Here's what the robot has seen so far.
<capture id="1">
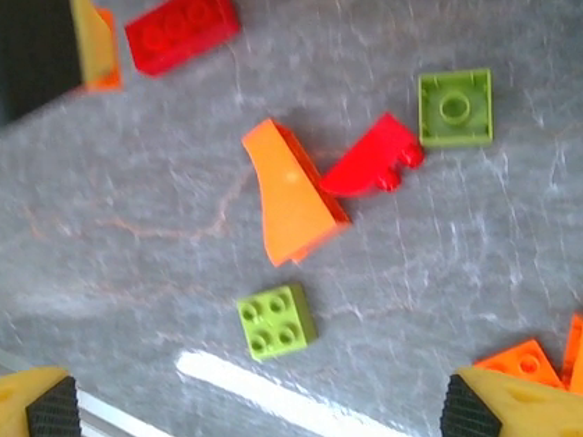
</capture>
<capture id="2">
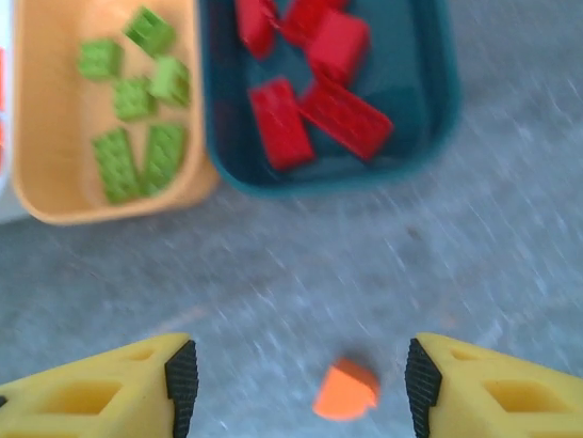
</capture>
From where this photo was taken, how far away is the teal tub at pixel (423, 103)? The teal tub at pixel (423, 103) sits 307 mm from the camera.
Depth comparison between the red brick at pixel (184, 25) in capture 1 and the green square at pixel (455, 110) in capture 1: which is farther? Ranking the red brick at pixel (184, 25) in capture 1 and the green square at pixel (455, 110) in capture 1 by depth, the farther comes out as the red brick.
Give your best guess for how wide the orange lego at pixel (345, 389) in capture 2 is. The real-world width of the orange lego at pixel (345, 389) in capture 2 is close to 36 mm.
